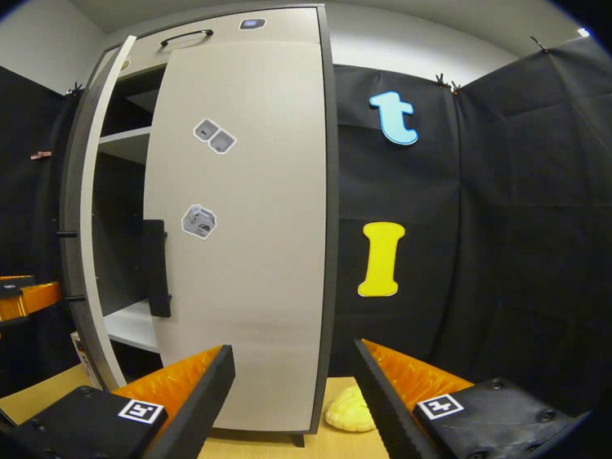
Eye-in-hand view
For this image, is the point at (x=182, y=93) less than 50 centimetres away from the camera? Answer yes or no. Yes.
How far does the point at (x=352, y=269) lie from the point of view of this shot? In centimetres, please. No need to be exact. 98 centimetres.
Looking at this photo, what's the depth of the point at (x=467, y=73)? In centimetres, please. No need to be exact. Its depth is about 109 centimetres.
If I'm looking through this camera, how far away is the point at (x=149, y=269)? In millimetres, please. Depth: 280 millimetres.
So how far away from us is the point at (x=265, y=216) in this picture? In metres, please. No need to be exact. That's 0.33 metres.
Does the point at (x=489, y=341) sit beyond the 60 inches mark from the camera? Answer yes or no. No.
